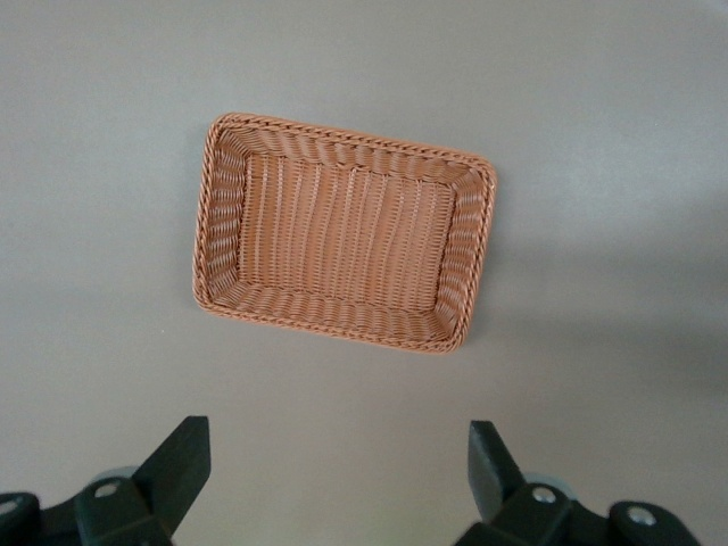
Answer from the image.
**Question:** Up or down, going by the wrist camera, to point the end effector at the brown wicker basket near [340, 135]?
1) down 2) up
**Answer:** 2

**Question:** How much more forward travel do the fingers need to be level with the brown wicker basket near [340, 135]?
1) 37 cm 2) 338 cm 3) 77 cm 4) 161 cm
**Answer:** 1

